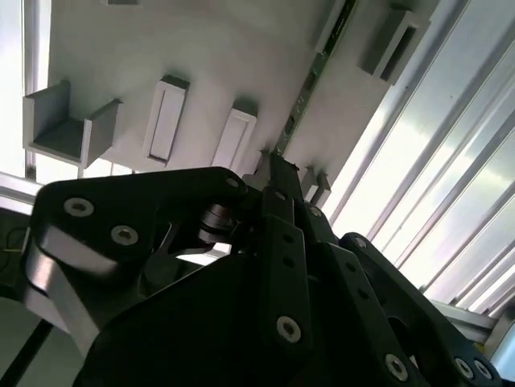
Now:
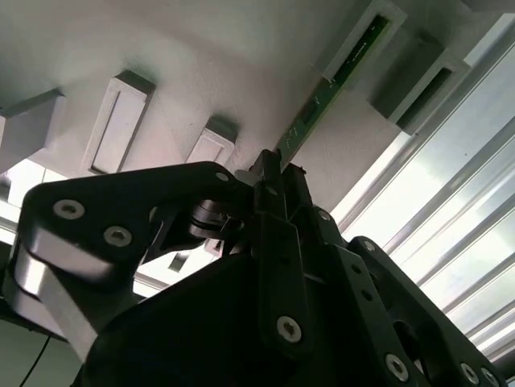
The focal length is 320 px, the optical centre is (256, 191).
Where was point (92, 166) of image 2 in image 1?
[150, 154]
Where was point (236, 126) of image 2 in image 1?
[256, 103]
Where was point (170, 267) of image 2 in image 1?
hidden
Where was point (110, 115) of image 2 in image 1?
[159, 111]
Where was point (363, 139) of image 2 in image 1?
[359, 97]
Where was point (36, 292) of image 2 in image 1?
on the gripper
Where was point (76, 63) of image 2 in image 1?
[129, 76]
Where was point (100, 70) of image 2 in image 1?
[147, 78]
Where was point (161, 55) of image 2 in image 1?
[191, 58]
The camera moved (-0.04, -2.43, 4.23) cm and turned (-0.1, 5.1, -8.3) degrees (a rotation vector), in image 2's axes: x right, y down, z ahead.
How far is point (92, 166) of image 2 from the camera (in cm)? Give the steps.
Same point in image 1: (150, 154)
Lens distortion: small
Corrected for the turn = (150, 154) rotated by (0.1, -5.1, 8.3) degrees = (124, 135)
Shift in x = 124 - 92 = 32 px
Pixels from centre = 124 - 256 = -132 px
Depth = (focal length * move right - pixels from centre * move ahead) / shift = (320 * (-0.04) - (-132) * 4.23) / 32 = (-12.8 - (-558.36)) / 32 = 545.56 / 32 = 17.0 cm
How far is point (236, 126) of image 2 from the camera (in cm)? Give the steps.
Same point in image 1: (256, 103)
Lens distortion: small
Corrected for the turn = (256, 103) rotated by (0.1, -5.1, 8.3) degrees = (240, 101)
Shift in y = 101 - 126 = -25 px
Pixels from centre = 101 - 191 = -90 px
Depth = (focal length * move down - pixels from centre * move ahead) / shift = (320 * (-2.43) - (-90) * 4.23) / (-25) = (-777.6 - (-380.7)) / (-25) = -396.9 / (-25) = 15.9 cm
